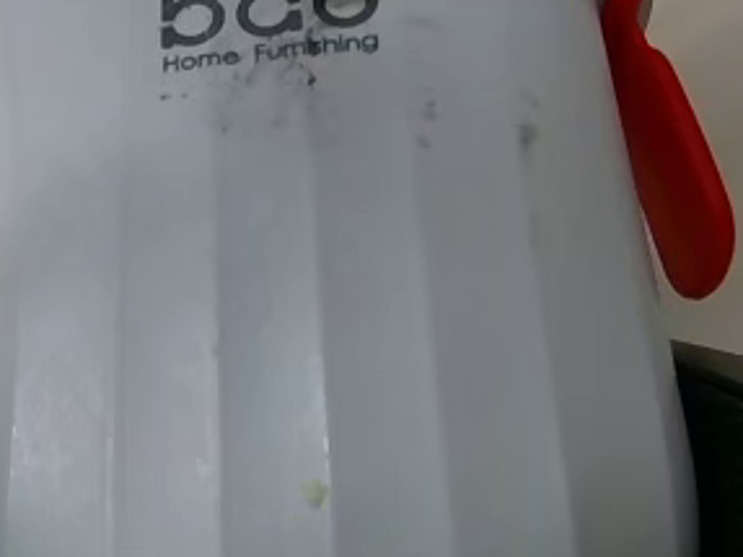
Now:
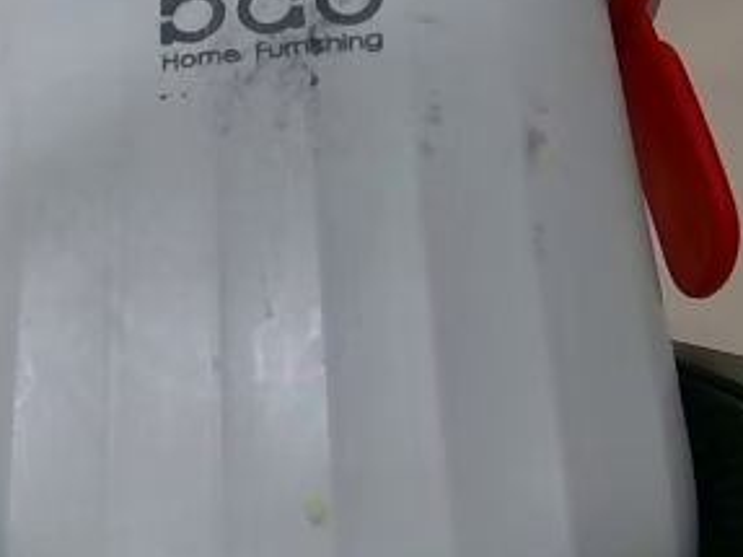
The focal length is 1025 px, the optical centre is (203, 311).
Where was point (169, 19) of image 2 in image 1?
moved
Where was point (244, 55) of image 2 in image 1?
moved
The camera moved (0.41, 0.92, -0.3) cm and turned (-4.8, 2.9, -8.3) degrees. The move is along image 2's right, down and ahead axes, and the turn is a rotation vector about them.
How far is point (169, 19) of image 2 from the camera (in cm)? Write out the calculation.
Match in image 1: it moved, so can't triangulate
Estimated depth ≈ 8.7 cm
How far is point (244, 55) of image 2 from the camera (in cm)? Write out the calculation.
Match in image 1: it moved, so can't triangulate
Estimated depth ≈ 8.3 cm
